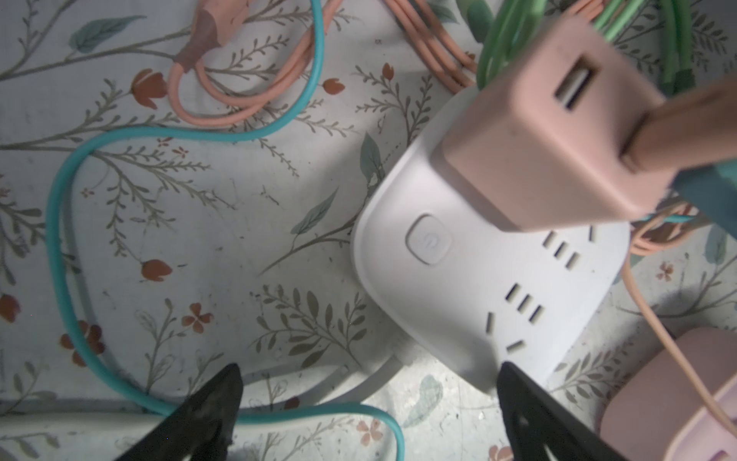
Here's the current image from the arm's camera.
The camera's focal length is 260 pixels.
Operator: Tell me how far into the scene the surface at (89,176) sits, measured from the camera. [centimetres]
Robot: About 11.1 cm
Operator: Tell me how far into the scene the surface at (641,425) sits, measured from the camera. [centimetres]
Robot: About 12.0 cm
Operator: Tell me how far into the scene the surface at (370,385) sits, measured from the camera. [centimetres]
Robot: About 12.3 cm
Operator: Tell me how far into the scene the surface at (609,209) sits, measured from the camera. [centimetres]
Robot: About 5.5 cm
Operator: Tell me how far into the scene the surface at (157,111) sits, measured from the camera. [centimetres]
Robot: About 11.4 cm
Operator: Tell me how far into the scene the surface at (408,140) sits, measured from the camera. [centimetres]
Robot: About 12.8 cm
